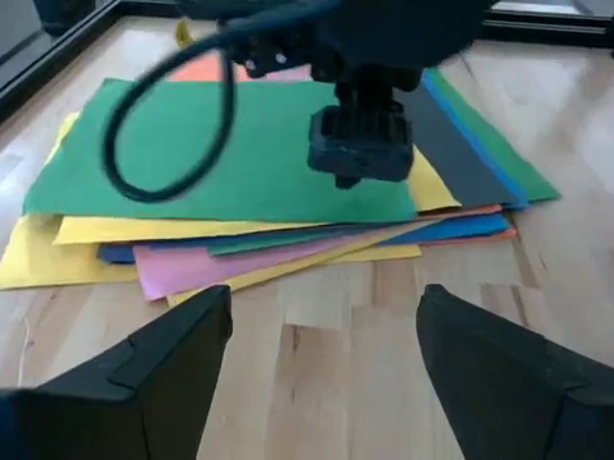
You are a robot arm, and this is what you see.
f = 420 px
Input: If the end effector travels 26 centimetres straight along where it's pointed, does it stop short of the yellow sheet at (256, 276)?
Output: no
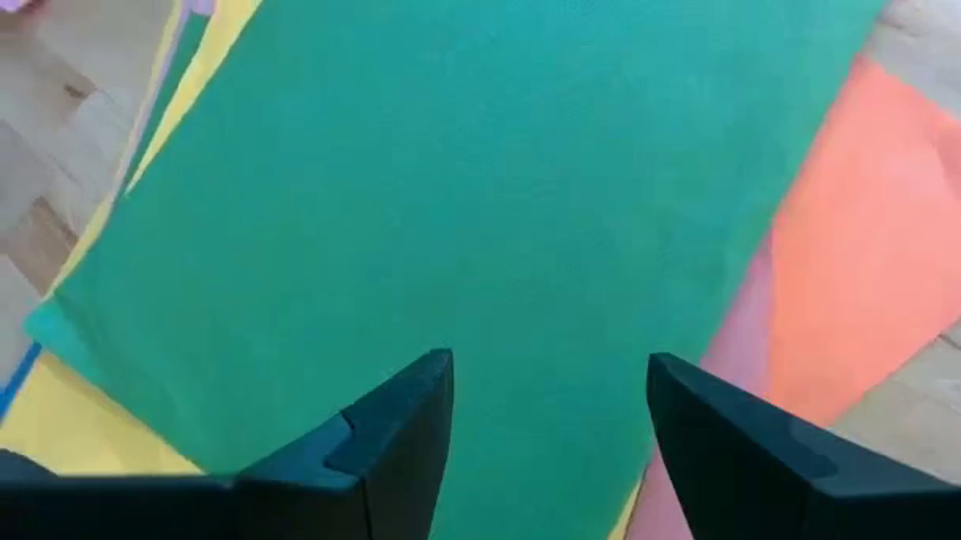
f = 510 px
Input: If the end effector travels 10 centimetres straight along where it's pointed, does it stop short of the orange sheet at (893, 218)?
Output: no
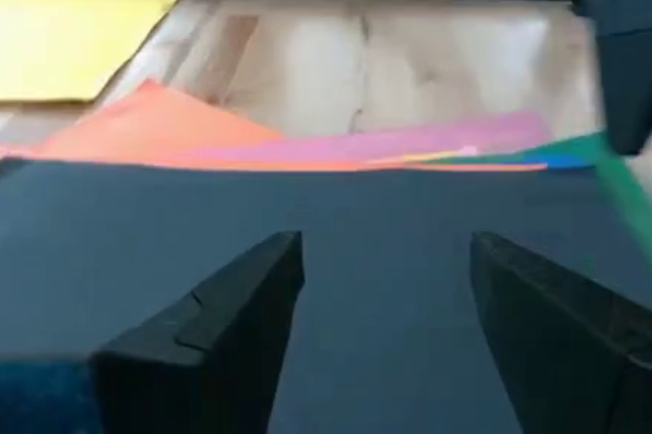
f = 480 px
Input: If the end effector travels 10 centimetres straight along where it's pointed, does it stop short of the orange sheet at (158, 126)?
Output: yes
